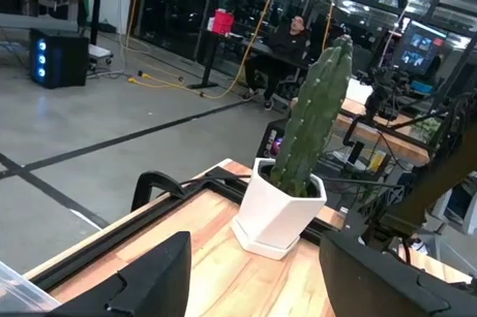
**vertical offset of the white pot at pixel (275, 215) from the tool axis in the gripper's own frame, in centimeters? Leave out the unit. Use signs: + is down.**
17.3

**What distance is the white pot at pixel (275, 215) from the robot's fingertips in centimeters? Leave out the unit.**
44.8

